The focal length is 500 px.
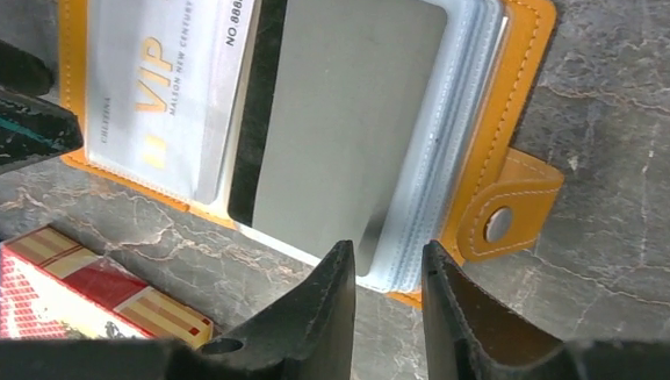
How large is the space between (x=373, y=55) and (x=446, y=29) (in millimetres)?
22

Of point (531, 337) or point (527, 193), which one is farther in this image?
point (527, 193)

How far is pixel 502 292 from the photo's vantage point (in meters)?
0.159

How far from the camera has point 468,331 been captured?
0.080 metres

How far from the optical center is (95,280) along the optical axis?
0.216 meters

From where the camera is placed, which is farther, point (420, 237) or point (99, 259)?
point (99, 259)

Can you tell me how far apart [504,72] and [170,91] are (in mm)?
108

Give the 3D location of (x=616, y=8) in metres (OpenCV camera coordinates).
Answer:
(0.073, -0.047, 0.122)

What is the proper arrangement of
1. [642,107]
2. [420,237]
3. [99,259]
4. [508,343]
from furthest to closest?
1. [99,259]
2. [420,237]
3. [642,107]
4. [508,343]

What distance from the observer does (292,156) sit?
16.2 cm

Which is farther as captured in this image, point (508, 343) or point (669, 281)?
point (669, 281)

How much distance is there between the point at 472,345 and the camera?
0.237 feet

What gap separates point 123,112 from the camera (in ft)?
0.604

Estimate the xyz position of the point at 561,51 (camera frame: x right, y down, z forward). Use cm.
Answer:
(6.2, -3.8, 13.0)

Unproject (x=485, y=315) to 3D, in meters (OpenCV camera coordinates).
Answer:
(0.027, 0.022, 0.087)

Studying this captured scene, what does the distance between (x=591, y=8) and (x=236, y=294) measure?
160mm

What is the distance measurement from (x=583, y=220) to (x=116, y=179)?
17.5 cm

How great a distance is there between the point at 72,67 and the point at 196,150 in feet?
0.188

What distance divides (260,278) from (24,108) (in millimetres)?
94

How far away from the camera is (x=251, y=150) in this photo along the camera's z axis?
0.546 ft

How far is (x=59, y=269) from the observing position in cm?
21.7

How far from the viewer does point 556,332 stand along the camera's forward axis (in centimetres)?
15.5

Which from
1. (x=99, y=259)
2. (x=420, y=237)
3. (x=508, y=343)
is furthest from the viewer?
(x=99, y=259)
